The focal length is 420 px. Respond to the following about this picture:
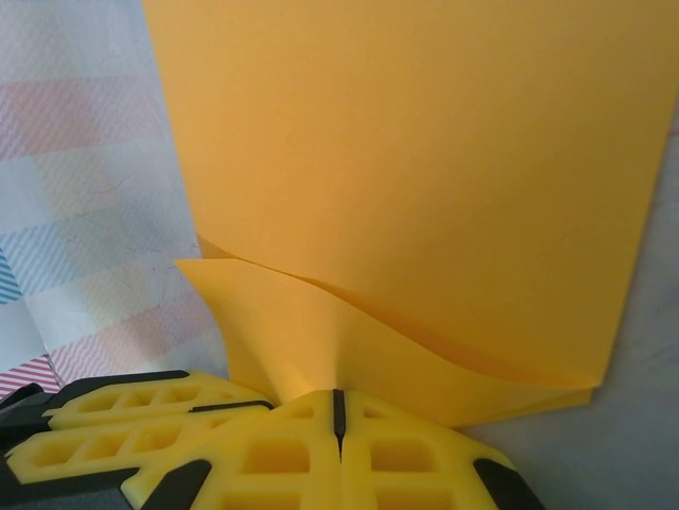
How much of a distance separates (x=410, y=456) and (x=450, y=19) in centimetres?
6.6

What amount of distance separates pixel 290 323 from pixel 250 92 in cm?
5.1

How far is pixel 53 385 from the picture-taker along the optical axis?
0.536m

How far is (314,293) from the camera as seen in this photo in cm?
8.8

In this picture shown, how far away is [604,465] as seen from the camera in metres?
0.057

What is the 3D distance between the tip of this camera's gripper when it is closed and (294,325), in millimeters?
22

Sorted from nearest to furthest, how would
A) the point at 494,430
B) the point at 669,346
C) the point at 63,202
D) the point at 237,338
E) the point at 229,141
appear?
the point at 669,346 < the point at 494,430 < the point at 229,141 < the point at 237,338 < the point at 63,202

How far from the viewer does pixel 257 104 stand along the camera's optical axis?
81 millimetres

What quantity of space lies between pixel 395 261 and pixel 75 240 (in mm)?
214

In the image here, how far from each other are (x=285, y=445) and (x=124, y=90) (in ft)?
0.349

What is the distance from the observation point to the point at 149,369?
0.211 m

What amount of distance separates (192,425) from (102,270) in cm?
13.1

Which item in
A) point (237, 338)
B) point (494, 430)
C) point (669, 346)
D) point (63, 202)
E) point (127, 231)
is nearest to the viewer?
point (669, 346)

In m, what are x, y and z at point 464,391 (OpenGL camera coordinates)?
(0.022, -0.022, -0.069)

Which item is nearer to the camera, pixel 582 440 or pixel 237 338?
pixel 582 440

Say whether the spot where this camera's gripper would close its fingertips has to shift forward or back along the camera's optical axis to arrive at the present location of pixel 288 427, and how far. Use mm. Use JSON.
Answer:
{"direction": "back", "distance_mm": 20}

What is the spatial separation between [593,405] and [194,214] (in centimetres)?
9.9

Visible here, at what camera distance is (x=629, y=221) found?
0.147 ft

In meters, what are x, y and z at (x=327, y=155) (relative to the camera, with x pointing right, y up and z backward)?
(-0.001, 0.017, -0.072)

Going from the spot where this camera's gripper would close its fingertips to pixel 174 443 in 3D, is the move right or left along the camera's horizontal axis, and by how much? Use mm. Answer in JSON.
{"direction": "left", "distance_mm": 40}

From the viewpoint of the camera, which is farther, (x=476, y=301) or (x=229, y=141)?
(x=229, y=141)

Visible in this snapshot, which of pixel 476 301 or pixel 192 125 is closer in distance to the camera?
pixel 476 301

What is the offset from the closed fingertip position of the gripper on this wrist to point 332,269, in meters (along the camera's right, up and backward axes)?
(-0.002, 0.033, 0.011)

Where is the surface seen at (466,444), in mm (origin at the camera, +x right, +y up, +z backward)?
(21, -30, -66)

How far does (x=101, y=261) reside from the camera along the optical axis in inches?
7.92

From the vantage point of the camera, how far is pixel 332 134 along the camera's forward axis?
0.070m

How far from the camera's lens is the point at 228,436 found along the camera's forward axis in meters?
0.070
